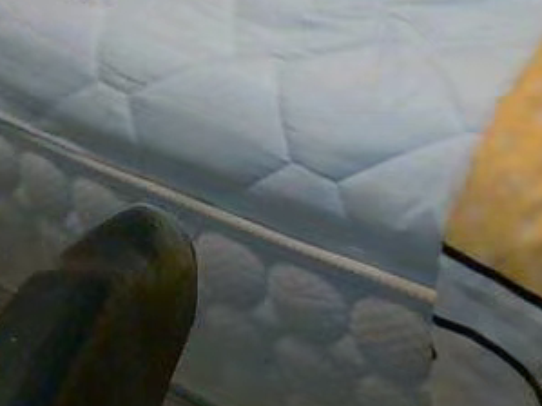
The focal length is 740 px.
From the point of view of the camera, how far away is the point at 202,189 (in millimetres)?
497

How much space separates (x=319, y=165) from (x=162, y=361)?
1.171 ft

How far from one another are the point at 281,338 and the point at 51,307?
42.6 centimetres

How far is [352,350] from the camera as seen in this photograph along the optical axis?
45.1 centimetres

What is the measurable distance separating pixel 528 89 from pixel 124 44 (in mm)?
316

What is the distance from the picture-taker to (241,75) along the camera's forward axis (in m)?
0.507

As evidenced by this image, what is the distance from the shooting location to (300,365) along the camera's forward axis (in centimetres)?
48.9

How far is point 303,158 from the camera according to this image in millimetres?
451

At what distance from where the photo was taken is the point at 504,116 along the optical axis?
40.1cm

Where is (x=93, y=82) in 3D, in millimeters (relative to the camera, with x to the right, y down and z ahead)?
(-132, -91, 576)

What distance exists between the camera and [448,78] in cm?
45.0

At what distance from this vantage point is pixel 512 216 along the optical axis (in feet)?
1.214

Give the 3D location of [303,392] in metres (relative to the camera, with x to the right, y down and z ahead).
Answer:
(0.023, 0.127, 0.502)

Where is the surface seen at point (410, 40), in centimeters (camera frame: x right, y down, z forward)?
(9.6, -11.2, 49.8)

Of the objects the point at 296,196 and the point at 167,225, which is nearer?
the point at 167,225

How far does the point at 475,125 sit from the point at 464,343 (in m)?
0.125

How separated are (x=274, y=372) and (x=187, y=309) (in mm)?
421

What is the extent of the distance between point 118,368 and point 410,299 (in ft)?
1.148

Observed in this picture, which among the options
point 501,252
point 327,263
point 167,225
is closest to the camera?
point 167,225

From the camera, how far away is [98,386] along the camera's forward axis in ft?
0.236

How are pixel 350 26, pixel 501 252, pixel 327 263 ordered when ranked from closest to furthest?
1. pixel 501 252
2. pixel 327 263
3. pixel 350 26

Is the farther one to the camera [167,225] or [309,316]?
[309,316]

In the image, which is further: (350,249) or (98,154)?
(98,154)
